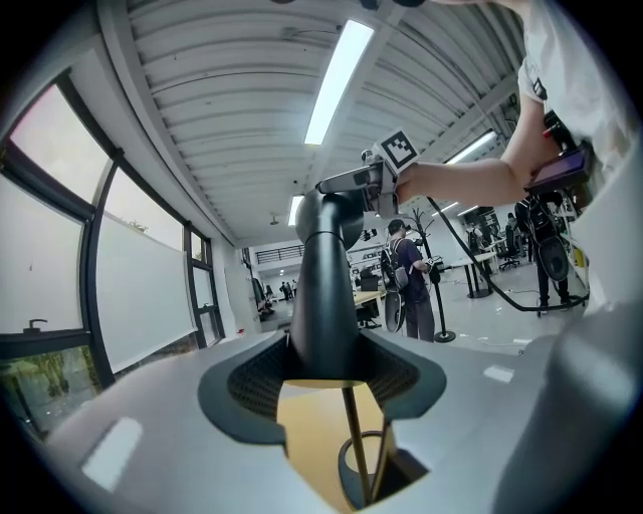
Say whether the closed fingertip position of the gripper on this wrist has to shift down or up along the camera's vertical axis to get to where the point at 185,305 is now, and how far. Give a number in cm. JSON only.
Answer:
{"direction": "down", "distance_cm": 65.0}

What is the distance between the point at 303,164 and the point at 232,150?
1042 mm

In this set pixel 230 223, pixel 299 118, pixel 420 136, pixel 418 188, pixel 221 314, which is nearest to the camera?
pixel 418 188

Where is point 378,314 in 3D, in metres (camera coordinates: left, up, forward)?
(-0.974, -0.972, 2.404)

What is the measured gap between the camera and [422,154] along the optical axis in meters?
2.17

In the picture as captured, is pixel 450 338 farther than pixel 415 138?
No

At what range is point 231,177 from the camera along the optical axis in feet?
6.31

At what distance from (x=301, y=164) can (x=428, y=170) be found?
7.627ft

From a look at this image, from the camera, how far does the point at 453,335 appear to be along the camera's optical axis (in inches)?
60.36

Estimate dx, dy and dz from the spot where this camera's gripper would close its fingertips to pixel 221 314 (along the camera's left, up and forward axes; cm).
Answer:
(208.5, -113.8, 262.1)

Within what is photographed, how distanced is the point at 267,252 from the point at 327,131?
3909mm

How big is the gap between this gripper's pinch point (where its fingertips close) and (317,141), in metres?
1.79

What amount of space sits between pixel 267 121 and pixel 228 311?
10.840 ft

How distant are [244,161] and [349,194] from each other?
7.096 feet

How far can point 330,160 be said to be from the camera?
211.7 centimetres

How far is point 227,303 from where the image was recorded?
9.228 feet

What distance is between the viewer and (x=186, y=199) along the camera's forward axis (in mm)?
1620

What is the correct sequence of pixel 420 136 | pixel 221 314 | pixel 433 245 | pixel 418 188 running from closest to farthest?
pixel 418 188
pixel 420 136
pixel 221 314
pixel 433 245

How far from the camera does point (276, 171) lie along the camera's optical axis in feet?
6.93

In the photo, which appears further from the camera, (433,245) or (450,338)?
(433,245)

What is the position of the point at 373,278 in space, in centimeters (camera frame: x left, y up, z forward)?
(-98.8, -39.4, 276.9)

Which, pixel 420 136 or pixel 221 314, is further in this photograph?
pixel 221 314

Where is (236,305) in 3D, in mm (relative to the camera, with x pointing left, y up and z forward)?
(1783, -1014, 2889)

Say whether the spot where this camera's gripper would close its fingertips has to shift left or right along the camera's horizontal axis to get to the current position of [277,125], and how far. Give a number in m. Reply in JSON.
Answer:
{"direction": "left", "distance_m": 0.498}

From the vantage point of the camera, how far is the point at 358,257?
15.424 feet

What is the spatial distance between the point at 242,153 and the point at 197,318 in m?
2.49

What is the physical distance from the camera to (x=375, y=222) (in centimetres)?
456.8
